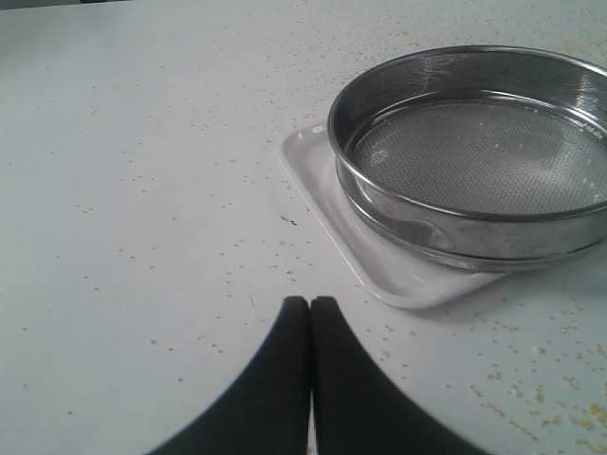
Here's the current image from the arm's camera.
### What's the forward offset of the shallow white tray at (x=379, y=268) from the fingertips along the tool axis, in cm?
roughly 15.9 centimetres

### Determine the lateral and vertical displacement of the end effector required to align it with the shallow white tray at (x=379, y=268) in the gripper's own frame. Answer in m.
0.047 metres right, 0.067 metres down

